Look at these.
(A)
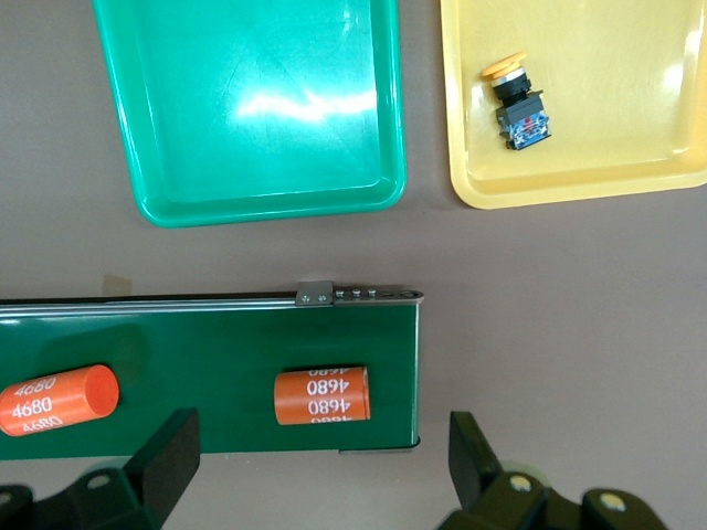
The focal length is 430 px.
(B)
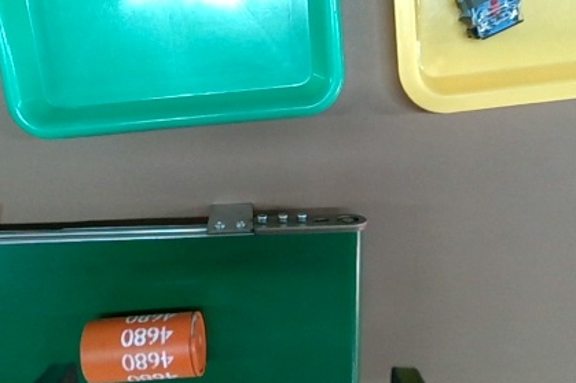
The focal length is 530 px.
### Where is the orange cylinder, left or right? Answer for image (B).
left

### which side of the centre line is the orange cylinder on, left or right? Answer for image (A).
left

